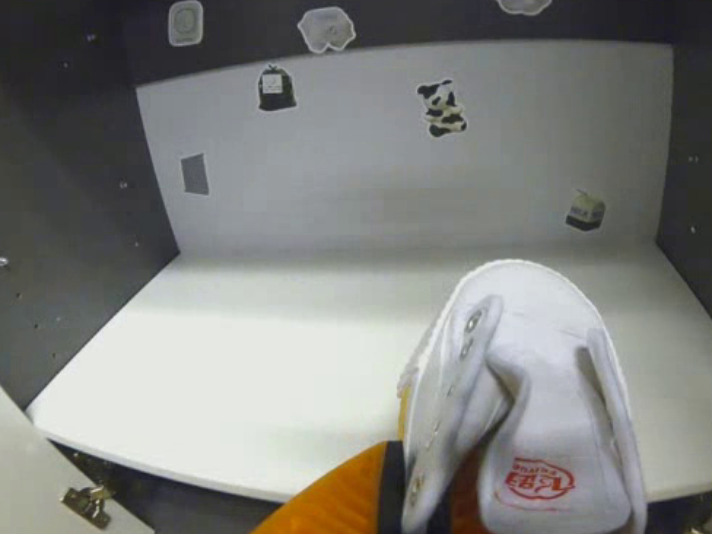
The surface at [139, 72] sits 15.1 in from the camera.
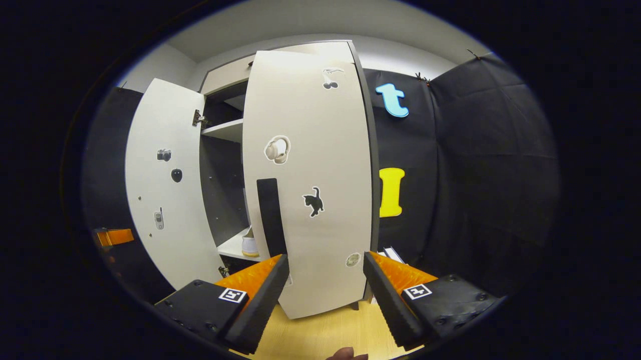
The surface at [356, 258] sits 13.9 in from the camera.
